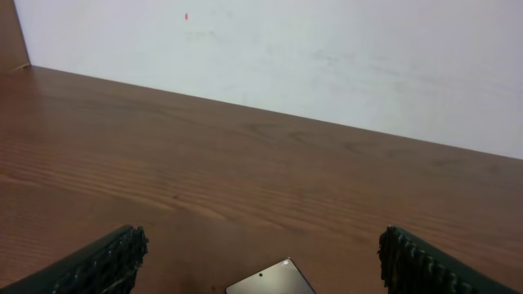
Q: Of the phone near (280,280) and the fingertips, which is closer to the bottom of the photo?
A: the phone near (280,280)
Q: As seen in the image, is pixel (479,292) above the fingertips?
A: no
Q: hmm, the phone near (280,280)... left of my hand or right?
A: right
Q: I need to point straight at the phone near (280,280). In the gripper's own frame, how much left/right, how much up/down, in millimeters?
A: right by 17; down by 155
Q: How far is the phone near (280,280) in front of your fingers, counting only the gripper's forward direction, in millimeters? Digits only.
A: 101
